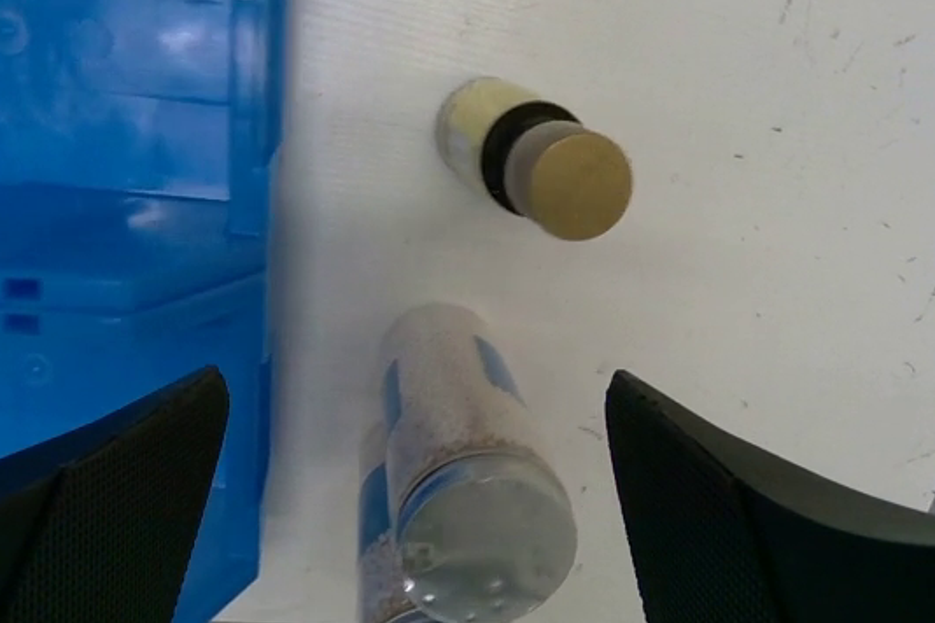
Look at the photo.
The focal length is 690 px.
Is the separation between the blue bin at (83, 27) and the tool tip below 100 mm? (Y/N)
N
